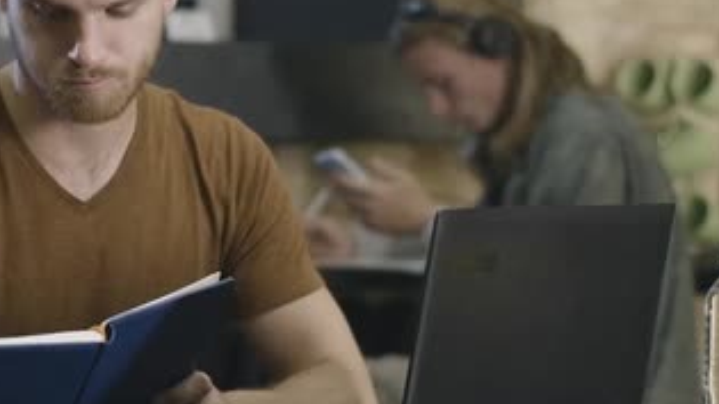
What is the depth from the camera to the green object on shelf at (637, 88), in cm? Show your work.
Opposite edges: (610, 85), (668, 85)
True size parallel to the image plane ≈ 13.6 cm
Apparent size = 668 - 610 = 58 px
Focal length ≈ 3770 px
Depth = focal length · true size / apparent size = 3770 · 13.6 / 58 = 884.0 cm
